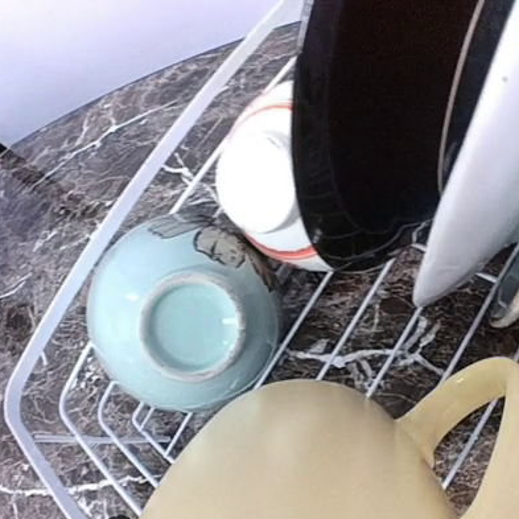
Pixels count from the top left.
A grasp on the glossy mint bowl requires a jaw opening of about eleven centimetres.
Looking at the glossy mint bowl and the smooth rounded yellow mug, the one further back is the glossy mint bowl.
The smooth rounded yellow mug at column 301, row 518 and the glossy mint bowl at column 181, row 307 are sixteen centimetres apart.
